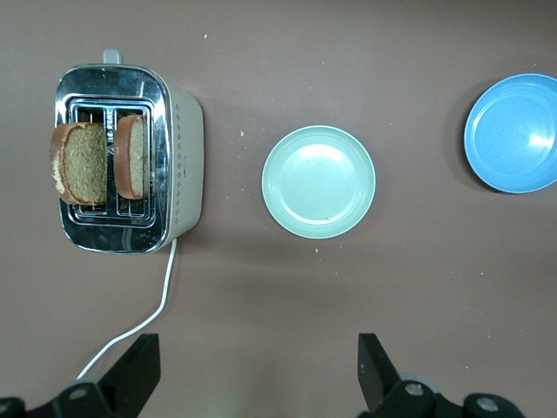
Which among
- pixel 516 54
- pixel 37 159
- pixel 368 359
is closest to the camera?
pixel 368 359

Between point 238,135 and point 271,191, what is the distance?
0.380 feet

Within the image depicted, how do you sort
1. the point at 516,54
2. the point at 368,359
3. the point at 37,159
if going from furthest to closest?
1. the point at 37,159
2. the point at 516,54
3. the point at 368,359

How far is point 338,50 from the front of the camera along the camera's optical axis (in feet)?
1.898

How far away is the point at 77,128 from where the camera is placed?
41.2 centimetres

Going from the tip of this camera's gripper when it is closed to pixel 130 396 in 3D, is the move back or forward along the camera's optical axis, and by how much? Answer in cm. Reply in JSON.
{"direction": "back", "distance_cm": 4.2}

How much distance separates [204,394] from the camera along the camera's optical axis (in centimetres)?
68.5

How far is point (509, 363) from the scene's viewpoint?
653 mm

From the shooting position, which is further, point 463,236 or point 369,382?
point 463,236

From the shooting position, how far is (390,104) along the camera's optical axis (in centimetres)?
58.9

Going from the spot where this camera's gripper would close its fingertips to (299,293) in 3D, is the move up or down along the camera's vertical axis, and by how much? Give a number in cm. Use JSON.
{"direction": "down", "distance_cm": 9.2}

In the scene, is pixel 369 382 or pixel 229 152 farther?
pixel 229 152

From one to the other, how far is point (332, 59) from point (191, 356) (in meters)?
0.622

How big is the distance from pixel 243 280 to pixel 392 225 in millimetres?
298

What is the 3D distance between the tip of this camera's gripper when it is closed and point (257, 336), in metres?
0.531

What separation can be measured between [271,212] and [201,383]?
1.269ft

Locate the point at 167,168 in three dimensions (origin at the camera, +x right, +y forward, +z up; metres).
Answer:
(-0.149, 0.442, 0.058)

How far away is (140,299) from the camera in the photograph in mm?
659

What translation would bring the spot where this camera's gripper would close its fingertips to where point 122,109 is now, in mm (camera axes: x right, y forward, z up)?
(-193, 265, 194)

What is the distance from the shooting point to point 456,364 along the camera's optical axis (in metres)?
0.657

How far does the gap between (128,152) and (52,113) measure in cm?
33.2

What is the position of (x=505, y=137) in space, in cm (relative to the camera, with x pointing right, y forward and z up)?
(39.2, 58.4, 13.2)

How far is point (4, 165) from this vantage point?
629 millimetres

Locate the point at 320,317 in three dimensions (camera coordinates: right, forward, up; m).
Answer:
(0.076, 0.652, -0.203)

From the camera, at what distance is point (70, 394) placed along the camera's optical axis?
0.102 metres

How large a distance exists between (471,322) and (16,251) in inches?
35.14

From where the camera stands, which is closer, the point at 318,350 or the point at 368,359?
the point at 368,359
